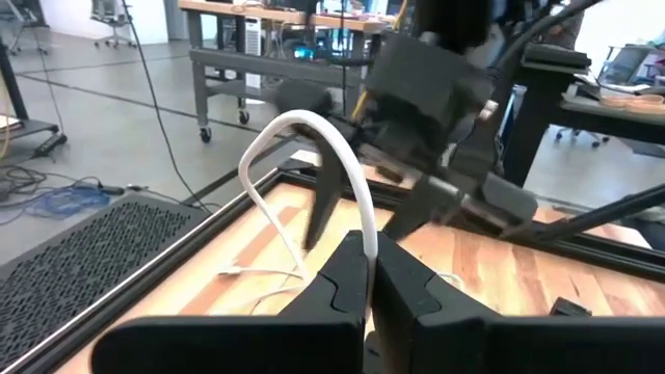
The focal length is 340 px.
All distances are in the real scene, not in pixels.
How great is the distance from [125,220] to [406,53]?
2.703 feet

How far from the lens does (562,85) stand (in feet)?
2.568

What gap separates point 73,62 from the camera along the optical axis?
4.006 metres

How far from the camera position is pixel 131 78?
155.00 inches

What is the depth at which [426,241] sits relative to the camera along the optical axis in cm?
57.5

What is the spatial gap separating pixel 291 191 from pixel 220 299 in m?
0.296

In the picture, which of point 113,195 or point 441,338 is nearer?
point 441,338

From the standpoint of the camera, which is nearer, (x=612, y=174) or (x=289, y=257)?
(x=289, y=257)

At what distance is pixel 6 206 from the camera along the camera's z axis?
1.697 m

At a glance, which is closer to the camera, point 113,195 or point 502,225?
point 502,225

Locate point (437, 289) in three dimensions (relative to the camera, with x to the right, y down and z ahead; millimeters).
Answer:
(21, 20, 67)

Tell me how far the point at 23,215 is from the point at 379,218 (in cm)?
191.9

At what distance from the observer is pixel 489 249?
572mm

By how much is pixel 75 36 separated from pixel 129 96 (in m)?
2.821

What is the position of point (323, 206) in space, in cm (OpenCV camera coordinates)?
(-0.8, 1.1, 23.1)

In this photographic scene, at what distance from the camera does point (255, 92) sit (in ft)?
8.604

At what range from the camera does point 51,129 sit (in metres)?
2.343
